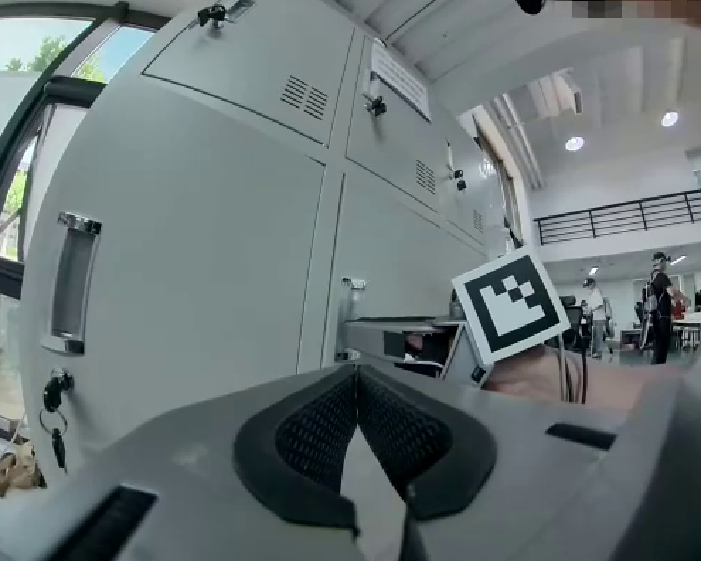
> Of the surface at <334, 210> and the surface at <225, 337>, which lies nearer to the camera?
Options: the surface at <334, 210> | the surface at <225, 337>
the surface at <225, 337>
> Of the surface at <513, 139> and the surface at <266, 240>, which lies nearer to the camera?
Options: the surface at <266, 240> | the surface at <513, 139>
the surface at <266, 240>
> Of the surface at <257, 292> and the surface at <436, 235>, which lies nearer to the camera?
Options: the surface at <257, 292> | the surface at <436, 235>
the surface at <257, 292>
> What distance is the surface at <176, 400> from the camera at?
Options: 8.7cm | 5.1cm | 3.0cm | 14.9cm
14.9cm
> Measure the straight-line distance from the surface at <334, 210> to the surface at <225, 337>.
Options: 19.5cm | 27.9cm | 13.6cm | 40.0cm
19.5cm
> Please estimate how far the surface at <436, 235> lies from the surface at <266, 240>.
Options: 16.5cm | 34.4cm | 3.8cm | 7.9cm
34.4cm
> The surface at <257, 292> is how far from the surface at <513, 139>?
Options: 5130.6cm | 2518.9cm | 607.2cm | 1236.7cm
607.2cm
